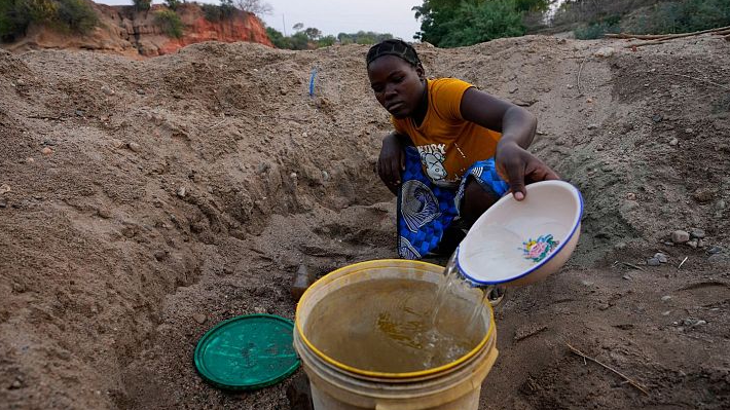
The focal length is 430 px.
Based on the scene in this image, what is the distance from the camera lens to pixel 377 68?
2.01 m

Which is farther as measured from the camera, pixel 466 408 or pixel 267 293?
pixel 267 293

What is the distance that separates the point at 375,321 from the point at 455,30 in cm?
1296

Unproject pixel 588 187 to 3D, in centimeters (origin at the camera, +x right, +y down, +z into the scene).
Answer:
(138, -11, 262)

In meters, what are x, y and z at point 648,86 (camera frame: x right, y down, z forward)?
(2.13, -0.89, 3.17)

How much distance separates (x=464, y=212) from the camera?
7.26ft

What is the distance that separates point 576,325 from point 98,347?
1.88 meters

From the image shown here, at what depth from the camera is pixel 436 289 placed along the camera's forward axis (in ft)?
5.21

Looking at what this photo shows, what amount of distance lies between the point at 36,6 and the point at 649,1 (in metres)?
18.1

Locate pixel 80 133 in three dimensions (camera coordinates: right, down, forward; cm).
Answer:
(-170, -43, 264)

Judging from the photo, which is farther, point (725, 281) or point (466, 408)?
point (725, 281)

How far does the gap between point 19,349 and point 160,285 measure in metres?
0.80

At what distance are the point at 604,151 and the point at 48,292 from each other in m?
3.08

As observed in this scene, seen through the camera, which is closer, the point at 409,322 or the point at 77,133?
the point at 409,322

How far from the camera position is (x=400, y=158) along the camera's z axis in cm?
252

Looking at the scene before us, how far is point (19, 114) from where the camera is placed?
103 inches

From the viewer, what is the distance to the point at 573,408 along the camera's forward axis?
1.51 m

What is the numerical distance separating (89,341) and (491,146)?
1912 mm

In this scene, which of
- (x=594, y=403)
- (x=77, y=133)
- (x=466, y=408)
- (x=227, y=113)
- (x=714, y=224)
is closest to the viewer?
(x=466, y=408)

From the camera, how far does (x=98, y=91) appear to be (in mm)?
3127

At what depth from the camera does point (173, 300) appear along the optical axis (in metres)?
2.16

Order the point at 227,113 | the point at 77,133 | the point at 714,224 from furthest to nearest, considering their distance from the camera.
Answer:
1. the point at 227,113
2. the point at 77,133
3. the point at 714,224

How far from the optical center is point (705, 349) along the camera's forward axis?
143 centimetres
